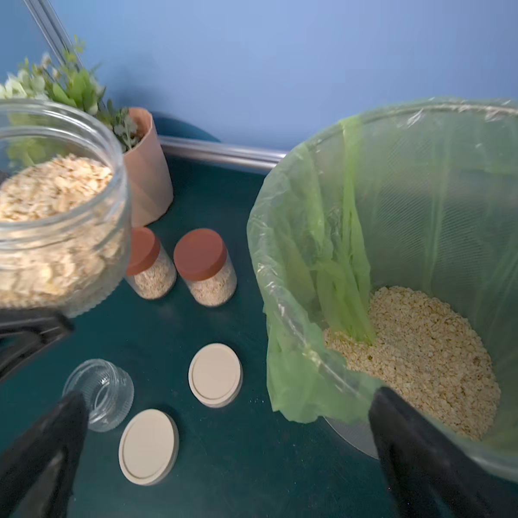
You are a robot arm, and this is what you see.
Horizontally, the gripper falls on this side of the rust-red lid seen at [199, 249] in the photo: right
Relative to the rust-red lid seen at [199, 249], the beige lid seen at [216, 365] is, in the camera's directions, 27 millimeters right, 165 millimeters down and 12 millimeters back.
